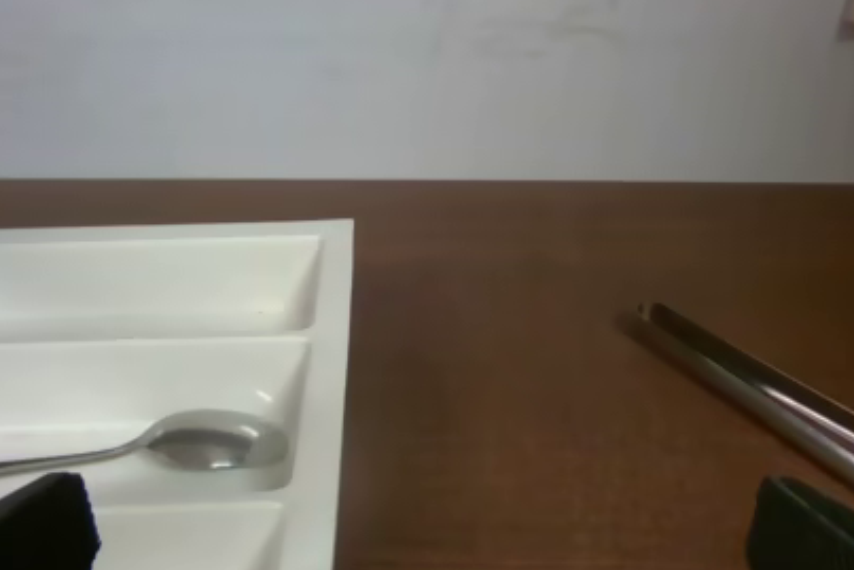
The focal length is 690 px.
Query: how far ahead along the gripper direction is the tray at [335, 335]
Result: 21.7 cm.
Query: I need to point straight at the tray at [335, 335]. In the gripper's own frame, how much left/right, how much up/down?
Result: 3.9 cm to the left, 10.3 cm down.
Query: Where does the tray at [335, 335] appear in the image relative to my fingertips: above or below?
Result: Above.
